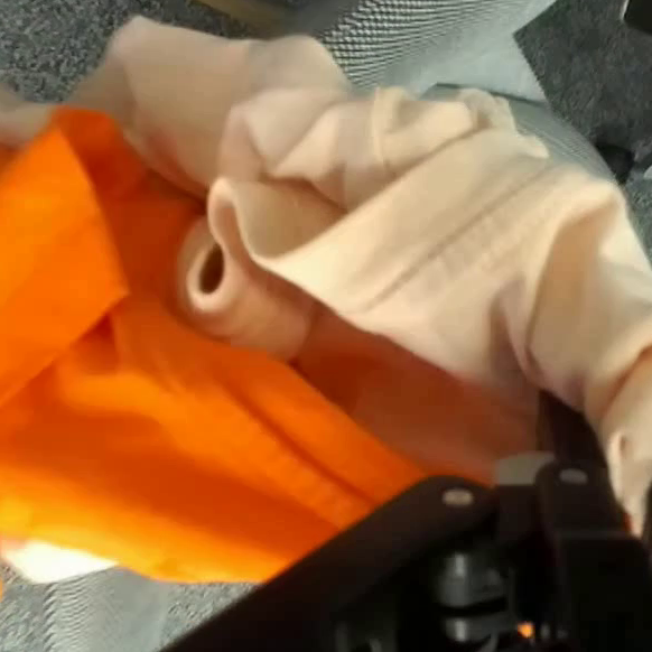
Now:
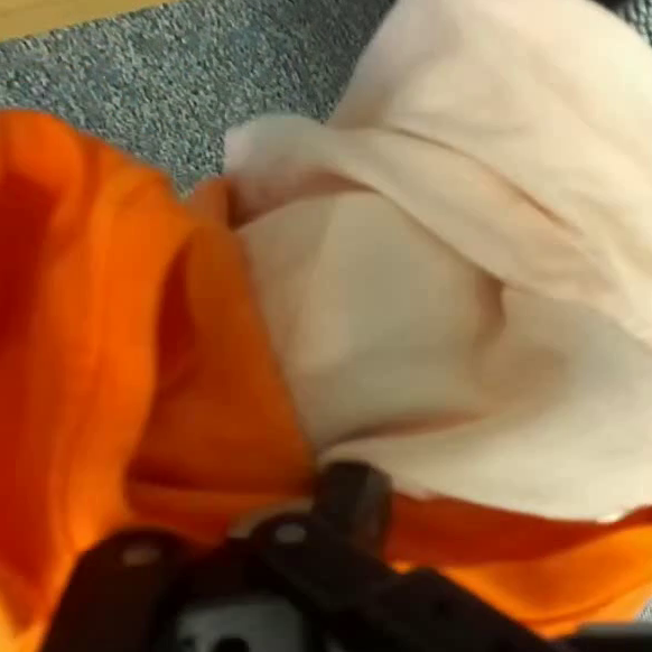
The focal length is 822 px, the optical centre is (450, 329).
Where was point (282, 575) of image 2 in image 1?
on the gripper
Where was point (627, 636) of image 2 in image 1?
on the gripper
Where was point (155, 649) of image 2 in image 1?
on the gripper
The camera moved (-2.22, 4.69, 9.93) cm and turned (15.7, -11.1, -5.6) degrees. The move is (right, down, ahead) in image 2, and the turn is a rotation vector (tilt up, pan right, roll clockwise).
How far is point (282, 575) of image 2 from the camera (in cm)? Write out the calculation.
Match in image 1: it moves with the camera, so can't triangulate
Depth ≈ 10.6 cm
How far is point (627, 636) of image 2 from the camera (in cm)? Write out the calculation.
Match in image 1: it moves with the camera, so can't triangulate
Depth ≈ 9.6 cm
